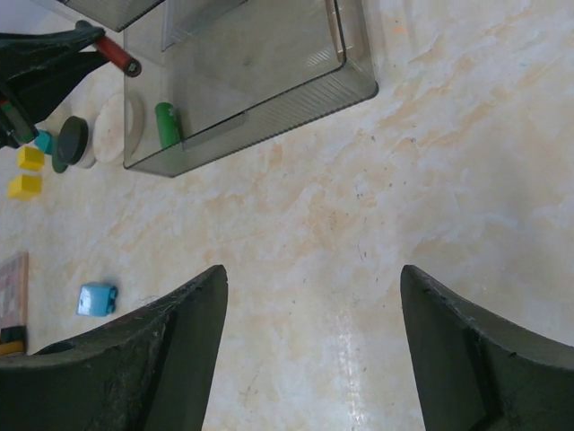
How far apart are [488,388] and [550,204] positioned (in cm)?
16.7

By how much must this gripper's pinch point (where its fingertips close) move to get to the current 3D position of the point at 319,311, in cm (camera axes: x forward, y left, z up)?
(12.8, -1.3, -4.7)

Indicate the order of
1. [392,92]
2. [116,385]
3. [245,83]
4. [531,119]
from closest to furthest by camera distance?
[116,385], [531,119], [392,92], [245,83]

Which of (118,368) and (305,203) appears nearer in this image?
(118,368)

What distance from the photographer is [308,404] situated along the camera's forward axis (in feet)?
0.89

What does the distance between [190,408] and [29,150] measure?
0.63m

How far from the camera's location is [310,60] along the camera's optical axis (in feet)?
1.03

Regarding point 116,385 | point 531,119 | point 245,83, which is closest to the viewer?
point 116,385

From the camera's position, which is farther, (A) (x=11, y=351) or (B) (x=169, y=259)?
(A) (x=11, y=351)

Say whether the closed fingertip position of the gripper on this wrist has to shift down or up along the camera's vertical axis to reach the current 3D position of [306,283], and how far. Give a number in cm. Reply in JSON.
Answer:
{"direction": "down", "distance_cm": 2.9}

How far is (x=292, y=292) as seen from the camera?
29.4 centimetres

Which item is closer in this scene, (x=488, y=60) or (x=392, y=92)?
(x=488, y=60)

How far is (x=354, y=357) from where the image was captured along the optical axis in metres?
0.25

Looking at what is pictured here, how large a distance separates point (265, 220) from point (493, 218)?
174 mm

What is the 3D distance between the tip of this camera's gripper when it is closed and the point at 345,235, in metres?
0.13

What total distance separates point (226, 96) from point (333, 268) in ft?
0.66

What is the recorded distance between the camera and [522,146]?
20.7 centimetres

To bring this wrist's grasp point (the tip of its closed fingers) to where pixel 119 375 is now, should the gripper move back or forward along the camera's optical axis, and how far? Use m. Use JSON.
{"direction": "back", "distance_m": 0.078}

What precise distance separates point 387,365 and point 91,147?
439mm

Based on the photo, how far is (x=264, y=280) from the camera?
0.31 meters

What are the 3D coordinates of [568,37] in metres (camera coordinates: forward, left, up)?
(0.199, -0.156, 0.099)

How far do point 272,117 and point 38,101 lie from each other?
15.7 centimetres

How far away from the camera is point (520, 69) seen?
21.3 centimetres

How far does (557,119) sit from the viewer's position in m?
0.20

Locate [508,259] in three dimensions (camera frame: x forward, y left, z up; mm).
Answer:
(204, -123, -24)

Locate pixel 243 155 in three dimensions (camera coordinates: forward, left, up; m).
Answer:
(0.348, 0.037, 0.053)

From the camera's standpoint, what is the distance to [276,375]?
11.51 inches
